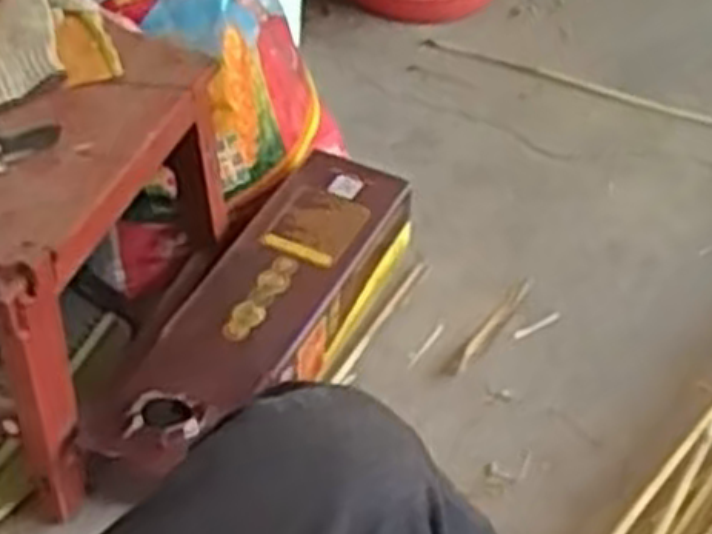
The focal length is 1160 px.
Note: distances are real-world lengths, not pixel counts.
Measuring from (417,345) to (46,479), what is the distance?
1.193 feet

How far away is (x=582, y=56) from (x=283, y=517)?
1048 mm

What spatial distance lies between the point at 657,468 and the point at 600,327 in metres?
0.191

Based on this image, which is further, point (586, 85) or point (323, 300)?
point (586, 85)

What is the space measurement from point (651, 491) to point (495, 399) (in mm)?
183

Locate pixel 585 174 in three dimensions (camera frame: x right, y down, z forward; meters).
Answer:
(0.263, -0.105, 1.313)

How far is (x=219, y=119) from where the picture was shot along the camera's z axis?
113.4 cm

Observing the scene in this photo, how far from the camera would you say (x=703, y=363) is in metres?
1.119

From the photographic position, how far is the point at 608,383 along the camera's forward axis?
3.691 ft

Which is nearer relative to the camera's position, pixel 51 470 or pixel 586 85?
pixel 51 470

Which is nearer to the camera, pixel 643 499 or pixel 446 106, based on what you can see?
pixel 643 499

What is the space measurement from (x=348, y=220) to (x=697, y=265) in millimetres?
390

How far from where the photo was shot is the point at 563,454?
1076 mm

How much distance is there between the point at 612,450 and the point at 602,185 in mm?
350

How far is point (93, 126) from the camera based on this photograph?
3.098 ft

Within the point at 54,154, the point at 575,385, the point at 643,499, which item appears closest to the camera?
the point at 54,154

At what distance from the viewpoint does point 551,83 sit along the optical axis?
1.404m

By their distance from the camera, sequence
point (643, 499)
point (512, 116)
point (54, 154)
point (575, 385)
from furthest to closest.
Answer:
point (512, 116), point (575, 385), point (643, 499), point (54, 154)

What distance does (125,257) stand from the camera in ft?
3.876

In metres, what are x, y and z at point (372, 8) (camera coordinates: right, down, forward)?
(0.022, -0.349, 1.553)

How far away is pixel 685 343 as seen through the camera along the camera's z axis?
3.756 feet

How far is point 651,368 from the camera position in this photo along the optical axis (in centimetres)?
113.0

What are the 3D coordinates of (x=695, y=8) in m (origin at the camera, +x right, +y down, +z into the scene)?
(0.429, -0.326, 1.419)
